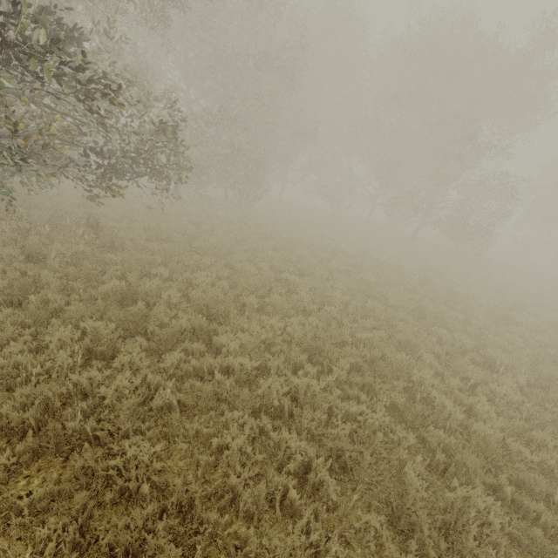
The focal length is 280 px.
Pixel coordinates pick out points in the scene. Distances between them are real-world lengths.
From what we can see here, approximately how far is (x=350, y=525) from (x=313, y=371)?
2.51 meters

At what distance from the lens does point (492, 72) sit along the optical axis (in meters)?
17.8

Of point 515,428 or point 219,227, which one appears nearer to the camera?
point 515,428

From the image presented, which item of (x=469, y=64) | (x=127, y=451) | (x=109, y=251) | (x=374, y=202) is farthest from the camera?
(x=374, y=202)

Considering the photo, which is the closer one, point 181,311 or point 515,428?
point 515,428

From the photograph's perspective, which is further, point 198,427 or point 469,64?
point 469,64

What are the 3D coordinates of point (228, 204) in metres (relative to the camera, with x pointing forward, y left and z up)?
(22.03, 3.96, 5.89)

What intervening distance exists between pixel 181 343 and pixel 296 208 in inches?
980

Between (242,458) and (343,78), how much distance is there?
25992mm

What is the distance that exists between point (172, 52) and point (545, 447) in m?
23.9

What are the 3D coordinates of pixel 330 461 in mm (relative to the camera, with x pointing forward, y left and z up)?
(3863, -706, -2529)

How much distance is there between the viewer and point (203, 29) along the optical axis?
13.8 metres

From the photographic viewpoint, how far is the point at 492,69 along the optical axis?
18.0m

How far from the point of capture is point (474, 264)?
19.7 m

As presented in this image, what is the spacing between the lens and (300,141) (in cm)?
2200

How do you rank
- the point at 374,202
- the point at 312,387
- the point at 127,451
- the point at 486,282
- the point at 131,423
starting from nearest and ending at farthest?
the point at 127,451 < the point at 131,423 < the point at 312,387 < the point at 486,282 < the point at 374,202

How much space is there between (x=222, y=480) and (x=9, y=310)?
504 cm

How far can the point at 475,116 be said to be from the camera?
20.8 meters

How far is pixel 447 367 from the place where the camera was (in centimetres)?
682

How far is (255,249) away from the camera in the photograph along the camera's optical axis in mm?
12641

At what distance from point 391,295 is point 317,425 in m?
7.23

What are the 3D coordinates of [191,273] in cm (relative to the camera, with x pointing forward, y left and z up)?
(948, 298, 19)

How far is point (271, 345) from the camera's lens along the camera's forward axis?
6.66m
